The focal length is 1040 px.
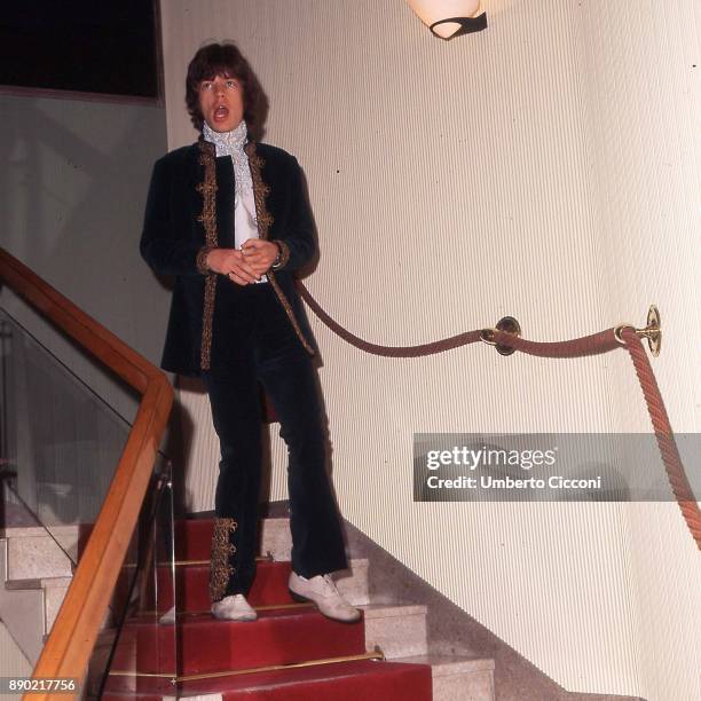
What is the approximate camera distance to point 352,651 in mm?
2816

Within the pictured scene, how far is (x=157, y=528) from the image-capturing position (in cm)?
225

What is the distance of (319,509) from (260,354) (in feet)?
1.44

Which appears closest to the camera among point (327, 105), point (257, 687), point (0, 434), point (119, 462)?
point (119, 462)

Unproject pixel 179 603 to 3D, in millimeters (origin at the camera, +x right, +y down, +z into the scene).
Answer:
(-463, 684, 2809)

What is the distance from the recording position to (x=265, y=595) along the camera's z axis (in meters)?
3.00

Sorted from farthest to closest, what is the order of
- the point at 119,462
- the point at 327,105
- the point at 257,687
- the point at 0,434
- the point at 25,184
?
1. the point at 25,184
2. the point at 327,105
3. the point at 0,434
4. the point at 257,687
5. the point at 119,462

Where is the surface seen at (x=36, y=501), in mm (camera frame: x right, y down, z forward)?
(-822, 394, 2713)

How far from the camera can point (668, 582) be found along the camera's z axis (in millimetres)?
2129

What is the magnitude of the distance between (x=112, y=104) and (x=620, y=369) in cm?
287

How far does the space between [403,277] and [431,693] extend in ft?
3.97

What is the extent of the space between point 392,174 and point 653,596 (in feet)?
5.11

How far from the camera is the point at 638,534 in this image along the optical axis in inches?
90.7

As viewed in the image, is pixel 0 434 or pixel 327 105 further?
pixel 327 105

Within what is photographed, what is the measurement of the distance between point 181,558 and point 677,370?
5.52 ft

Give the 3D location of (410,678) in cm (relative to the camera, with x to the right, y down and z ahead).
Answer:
(15, 82, 260)

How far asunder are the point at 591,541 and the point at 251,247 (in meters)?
1.14

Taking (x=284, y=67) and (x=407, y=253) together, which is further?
(x=284, y=67)

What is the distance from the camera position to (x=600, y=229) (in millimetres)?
2477

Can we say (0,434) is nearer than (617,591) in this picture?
No

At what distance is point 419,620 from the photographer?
2.94 m

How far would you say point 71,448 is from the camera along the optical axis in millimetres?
2619

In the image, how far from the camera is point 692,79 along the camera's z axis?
1.96 metres
